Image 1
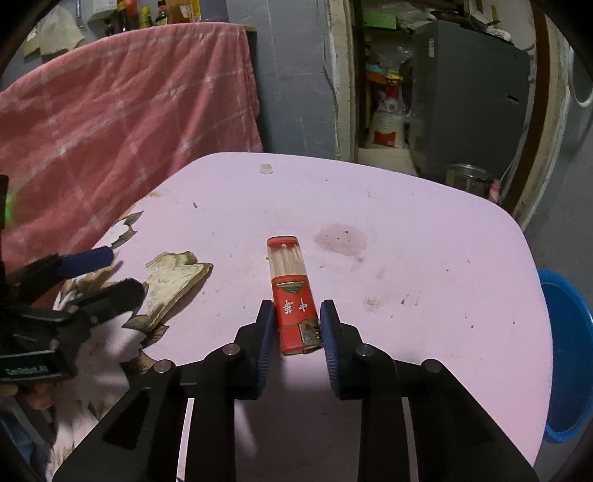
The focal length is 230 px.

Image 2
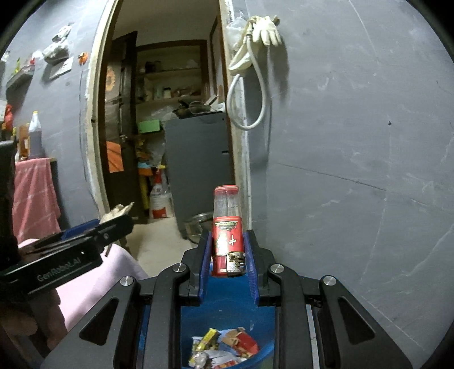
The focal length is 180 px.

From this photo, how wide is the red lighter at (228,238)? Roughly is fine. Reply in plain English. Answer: I'd estimate 22 mm.
